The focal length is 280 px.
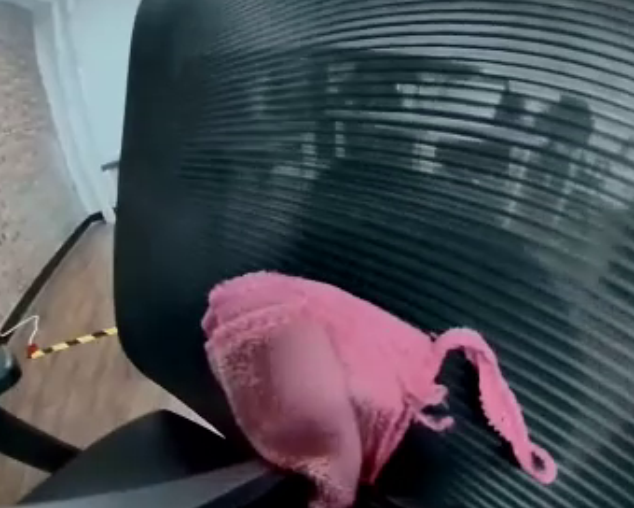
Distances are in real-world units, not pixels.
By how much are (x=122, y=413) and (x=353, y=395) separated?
113.9 cm

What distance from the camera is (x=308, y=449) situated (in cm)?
8.1

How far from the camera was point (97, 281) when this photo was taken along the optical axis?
5.289 ft

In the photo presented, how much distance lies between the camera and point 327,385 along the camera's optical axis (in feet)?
0.288

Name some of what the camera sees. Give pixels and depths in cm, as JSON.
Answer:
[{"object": "cloth", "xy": [312, 381], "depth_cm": 8.8}]

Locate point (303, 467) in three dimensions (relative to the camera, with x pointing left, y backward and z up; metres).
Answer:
(0.006, -0.075, -0.069)

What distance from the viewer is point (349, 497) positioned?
0.233ft

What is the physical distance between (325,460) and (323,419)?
0.014 metres

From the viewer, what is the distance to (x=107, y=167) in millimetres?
874

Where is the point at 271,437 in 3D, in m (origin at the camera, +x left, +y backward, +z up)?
(0.017, -0.084, -0.064)

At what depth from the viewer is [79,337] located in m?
1.171

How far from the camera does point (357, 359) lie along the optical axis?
0.301 feet

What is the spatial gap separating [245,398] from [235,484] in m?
0.034

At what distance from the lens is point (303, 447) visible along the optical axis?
81mm
